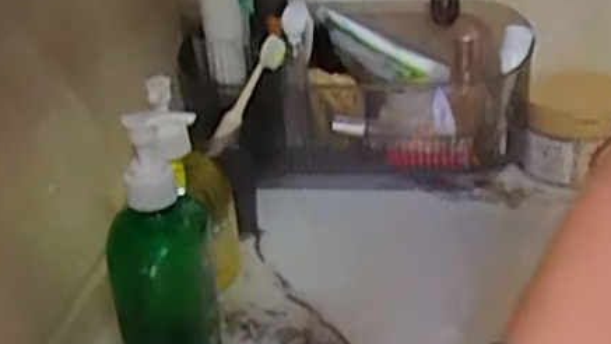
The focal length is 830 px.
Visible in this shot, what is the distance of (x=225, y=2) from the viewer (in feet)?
2.40

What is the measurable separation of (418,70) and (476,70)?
0.07m

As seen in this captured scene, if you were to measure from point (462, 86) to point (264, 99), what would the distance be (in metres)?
0.17

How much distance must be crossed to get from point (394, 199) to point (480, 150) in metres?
0.09

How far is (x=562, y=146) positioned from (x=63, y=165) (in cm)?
43.1

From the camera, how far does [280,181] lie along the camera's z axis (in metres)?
0.79

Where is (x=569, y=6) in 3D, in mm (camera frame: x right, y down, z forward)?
(247, -155, 778)

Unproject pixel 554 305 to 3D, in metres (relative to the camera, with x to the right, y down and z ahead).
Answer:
(0.106, 0.057, 0.357)

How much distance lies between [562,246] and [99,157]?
42.8 centimetres

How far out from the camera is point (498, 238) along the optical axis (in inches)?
28.44

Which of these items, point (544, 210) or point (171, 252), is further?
point (544, 210)

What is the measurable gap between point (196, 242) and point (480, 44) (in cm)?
31.6

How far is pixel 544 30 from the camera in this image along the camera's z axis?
2.586 ft

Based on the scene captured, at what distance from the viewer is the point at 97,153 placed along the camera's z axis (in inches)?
26.74

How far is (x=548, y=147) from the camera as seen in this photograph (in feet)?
2.47

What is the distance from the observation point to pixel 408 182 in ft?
2.56

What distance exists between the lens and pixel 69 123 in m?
0.65

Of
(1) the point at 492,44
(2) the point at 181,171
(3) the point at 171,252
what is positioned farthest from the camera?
(1) the point at 492,44

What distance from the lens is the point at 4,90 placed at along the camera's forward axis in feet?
3.16

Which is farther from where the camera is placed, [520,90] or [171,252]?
[520,90]

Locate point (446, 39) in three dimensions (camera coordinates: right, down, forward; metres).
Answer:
(0.138, -0.130, 0.815)

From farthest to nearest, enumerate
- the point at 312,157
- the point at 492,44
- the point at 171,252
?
the point at 312,157
the point at 492,44
the point at 171,252

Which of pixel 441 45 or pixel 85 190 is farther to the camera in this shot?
pixel 441 45
